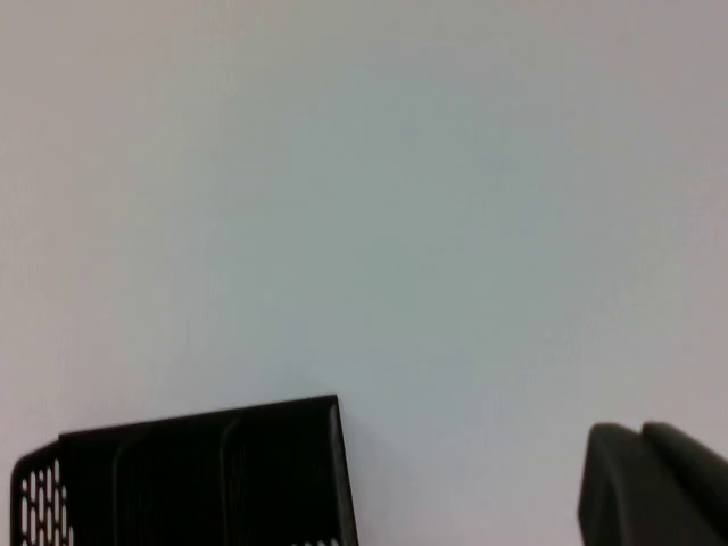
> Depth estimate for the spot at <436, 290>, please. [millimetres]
574mm.
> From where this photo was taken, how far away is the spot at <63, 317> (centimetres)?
61.5cm.
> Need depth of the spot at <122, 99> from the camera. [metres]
0.618m.
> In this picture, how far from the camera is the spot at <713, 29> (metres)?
0.552m.
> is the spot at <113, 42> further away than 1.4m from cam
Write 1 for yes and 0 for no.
0
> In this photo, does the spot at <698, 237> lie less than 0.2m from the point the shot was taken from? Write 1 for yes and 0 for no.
0
